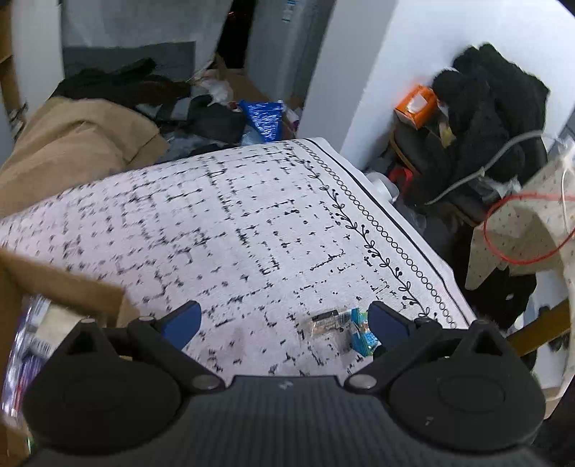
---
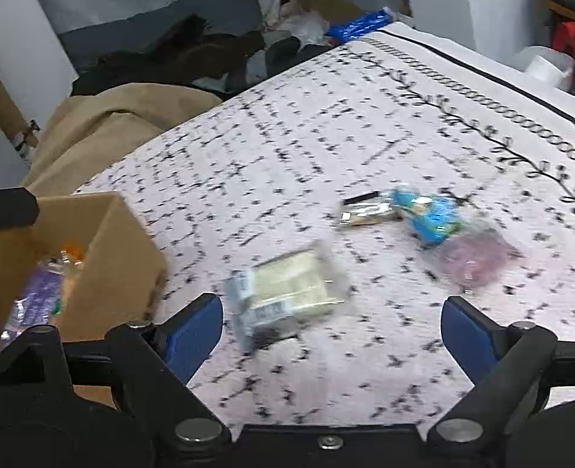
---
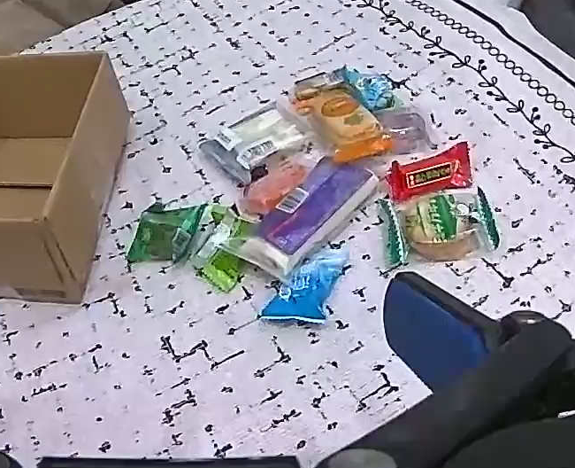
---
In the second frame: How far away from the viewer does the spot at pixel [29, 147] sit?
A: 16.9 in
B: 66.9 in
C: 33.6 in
B
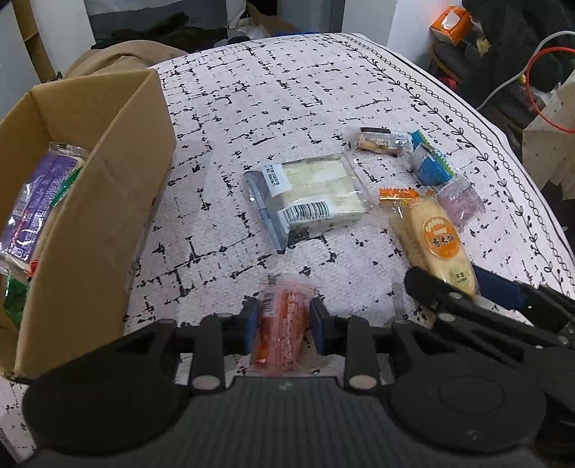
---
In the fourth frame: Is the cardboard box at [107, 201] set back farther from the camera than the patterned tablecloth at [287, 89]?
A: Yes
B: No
B
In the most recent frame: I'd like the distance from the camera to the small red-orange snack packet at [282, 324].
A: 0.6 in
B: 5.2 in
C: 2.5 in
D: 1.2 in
B
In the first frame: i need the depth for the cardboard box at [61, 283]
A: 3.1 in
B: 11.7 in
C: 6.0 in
C
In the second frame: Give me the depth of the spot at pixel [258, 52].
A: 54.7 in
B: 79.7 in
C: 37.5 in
A
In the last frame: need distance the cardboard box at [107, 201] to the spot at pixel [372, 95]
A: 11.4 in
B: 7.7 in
A
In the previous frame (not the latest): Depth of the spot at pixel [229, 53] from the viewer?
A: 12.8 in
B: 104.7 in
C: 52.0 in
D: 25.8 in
D
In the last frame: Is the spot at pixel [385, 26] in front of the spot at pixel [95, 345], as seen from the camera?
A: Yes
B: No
B
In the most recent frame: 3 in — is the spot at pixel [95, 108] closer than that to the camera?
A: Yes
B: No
B
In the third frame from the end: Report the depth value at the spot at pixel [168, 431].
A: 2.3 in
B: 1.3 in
A
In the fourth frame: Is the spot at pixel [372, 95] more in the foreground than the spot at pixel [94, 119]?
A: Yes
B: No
B
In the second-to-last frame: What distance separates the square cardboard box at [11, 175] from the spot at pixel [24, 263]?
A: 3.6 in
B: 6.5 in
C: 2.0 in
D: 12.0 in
B
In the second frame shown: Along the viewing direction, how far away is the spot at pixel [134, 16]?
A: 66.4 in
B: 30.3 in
A
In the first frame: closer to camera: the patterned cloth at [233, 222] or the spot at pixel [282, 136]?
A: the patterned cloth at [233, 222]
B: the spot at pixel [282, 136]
A
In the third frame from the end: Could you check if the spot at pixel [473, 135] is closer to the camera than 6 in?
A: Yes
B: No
B
